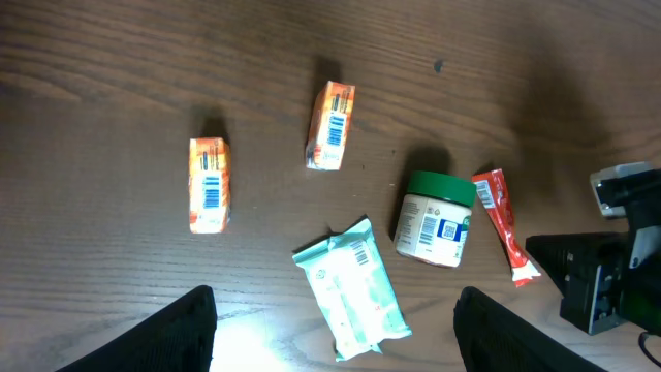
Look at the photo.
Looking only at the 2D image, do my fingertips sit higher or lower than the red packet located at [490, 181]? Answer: Lower
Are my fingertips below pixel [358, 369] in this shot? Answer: No
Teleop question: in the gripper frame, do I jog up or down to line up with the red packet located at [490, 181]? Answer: Down
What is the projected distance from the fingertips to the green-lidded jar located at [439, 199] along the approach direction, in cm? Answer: Approx. 20.3 cm
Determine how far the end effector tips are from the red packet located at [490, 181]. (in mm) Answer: Approx. 342 mm
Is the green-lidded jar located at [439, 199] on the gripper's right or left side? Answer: Right
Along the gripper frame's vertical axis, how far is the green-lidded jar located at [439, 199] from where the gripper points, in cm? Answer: 7.6 cm down
